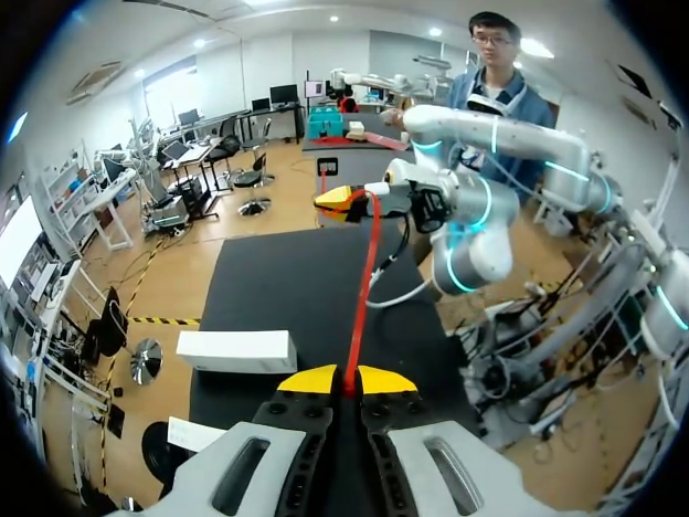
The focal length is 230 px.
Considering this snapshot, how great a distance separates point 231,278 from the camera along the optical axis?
2.316ft

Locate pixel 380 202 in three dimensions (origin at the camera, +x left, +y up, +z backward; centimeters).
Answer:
(-4.7, 7.4, -30.3)

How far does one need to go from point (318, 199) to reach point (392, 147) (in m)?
1.583

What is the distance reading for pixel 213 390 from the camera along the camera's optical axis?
444 millimetres

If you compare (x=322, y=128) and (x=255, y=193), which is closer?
(x=322, y=128)

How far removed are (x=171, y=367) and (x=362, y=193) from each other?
168.9 cm

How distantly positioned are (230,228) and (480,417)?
2.586m

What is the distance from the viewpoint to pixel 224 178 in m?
3.019

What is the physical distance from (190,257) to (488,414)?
8.464 feet

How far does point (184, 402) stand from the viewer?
997 mm

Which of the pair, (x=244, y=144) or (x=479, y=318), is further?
(x=244, y=144)

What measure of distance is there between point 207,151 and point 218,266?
1885 mm

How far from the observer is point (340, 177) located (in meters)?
1.771

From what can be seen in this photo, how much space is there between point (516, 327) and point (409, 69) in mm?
4939

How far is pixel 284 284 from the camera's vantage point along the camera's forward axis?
0.695 meters

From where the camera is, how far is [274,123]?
404.4 centimetres

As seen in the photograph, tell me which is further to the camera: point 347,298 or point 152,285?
point 152,285

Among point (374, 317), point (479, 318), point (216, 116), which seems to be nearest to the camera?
point (374, 317)

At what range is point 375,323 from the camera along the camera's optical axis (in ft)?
1.977

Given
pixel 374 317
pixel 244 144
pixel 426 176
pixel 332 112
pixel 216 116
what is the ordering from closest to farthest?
pixel 426 176
pixel 374 317
pixel 332 112
pixel 244 144
pixel 216 116

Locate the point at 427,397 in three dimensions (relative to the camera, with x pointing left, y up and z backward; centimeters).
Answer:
(-19.4, -32.4, -45.4)

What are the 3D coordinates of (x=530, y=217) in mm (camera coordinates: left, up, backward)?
(-2637, 621, -2521)

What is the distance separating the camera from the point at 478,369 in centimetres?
104.3
